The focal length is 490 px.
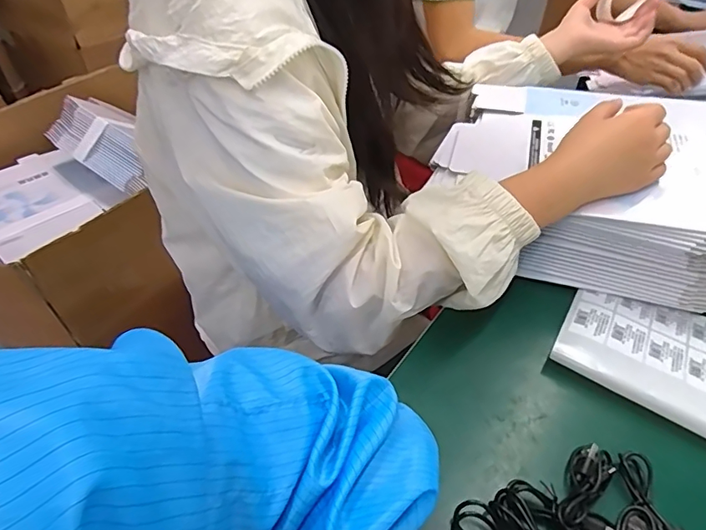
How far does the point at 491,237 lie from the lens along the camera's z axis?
38.7 cm

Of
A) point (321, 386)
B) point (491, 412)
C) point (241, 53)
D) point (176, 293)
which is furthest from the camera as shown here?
point (176, 293)

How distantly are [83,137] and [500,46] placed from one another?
67.9cm

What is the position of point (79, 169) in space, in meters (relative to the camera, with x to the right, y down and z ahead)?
(-0.497, -0.174, 0.915)

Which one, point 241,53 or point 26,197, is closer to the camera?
point 241,53

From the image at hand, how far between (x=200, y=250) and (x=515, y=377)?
0.364m

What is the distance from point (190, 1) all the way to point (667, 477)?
0.476 meters

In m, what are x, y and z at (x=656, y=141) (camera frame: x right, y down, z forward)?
(0.263, -0.107, 0.409)

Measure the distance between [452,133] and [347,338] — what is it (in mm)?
265

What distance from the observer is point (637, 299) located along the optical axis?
1.487ft

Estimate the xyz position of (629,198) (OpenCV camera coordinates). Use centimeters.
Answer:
(25.0, -6.0, 42.8)

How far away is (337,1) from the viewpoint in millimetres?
380

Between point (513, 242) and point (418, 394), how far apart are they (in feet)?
0.488

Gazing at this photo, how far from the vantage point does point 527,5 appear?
1107 mm

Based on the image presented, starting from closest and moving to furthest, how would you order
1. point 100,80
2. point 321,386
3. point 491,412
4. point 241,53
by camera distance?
point 321,386 → point 241,53 → point 491,412 → point 100,80

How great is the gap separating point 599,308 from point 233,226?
1.099ft

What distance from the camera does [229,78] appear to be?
33.7 centimetres

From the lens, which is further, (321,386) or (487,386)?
(487,386)

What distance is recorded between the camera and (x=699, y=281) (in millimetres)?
428

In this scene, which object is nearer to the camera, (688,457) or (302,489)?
(302,489)

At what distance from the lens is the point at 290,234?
38.5 centimetres

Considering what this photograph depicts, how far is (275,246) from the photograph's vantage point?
39.5 centimetres

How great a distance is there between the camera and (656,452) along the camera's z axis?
1.179ft
